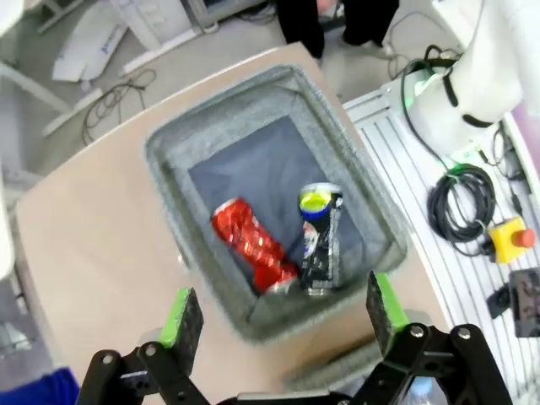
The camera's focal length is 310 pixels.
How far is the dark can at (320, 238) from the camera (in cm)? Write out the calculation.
True size ≈ 12.9 cm
Edge pixels: (320, 183), (320, 294)
Apparent size = 294 − 183 = 111 px
Distance = focal length × true size / apparent size = 310 × 12.9 / 111 = 36.0 cm
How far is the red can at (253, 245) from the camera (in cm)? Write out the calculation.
True size ≈ 12.1 cm
Edge pixels: (223, 204), (284, 288)
Apparent size = √((284 − 223)² + (288 − 204)²) = 104 px
Distance = focal length × true size / apparent size = 310 × 12.1 / 104 = 36.1 cm
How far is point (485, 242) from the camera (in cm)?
51.3
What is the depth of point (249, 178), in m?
0.408
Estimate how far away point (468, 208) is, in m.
0.518
